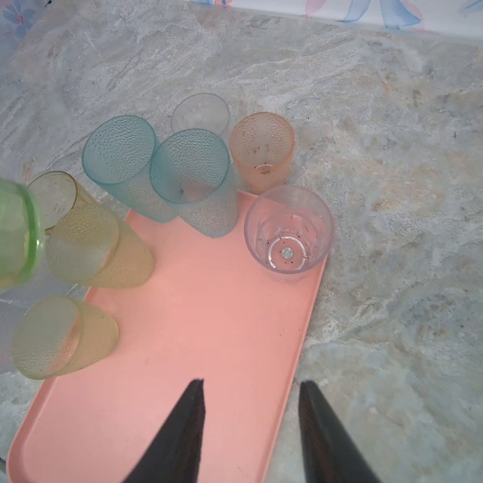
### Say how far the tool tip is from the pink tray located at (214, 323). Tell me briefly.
Roughly 23.7 centimetres.

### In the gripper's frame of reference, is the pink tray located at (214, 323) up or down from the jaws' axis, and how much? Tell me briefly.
Go 14.0 centimetres down.

